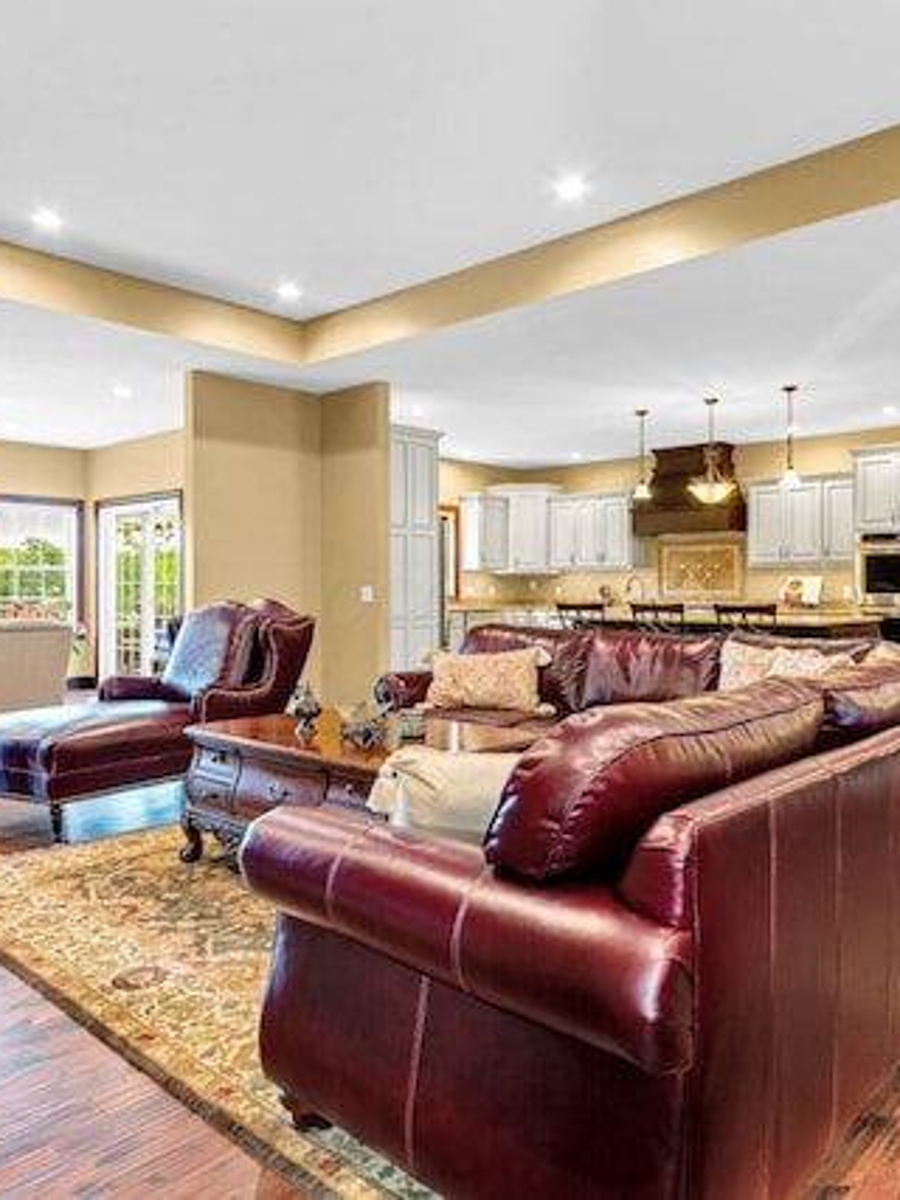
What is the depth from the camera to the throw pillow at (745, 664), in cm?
397.3
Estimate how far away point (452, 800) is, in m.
1.719
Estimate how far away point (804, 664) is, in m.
3.697
